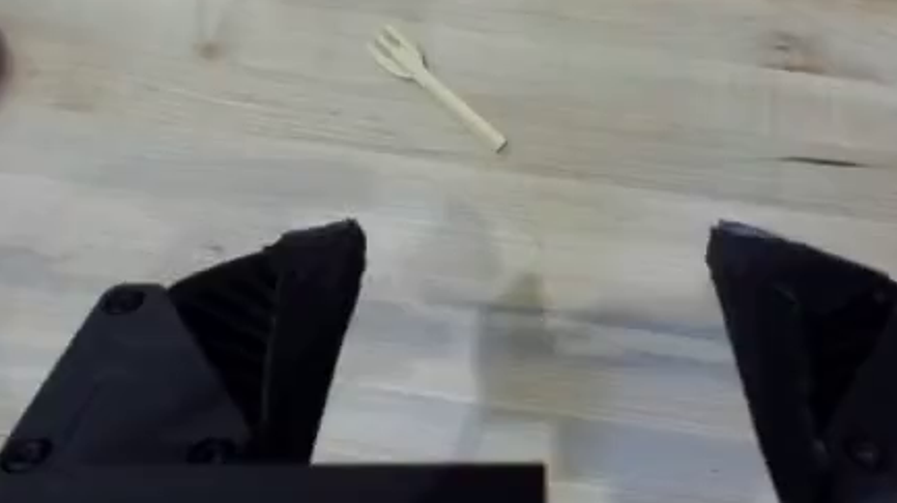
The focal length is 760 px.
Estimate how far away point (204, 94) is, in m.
0.49
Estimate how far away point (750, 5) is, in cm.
50.7
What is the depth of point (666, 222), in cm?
48.3
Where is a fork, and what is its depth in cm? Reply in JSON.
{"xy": [438, 81], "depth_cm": 49.2}
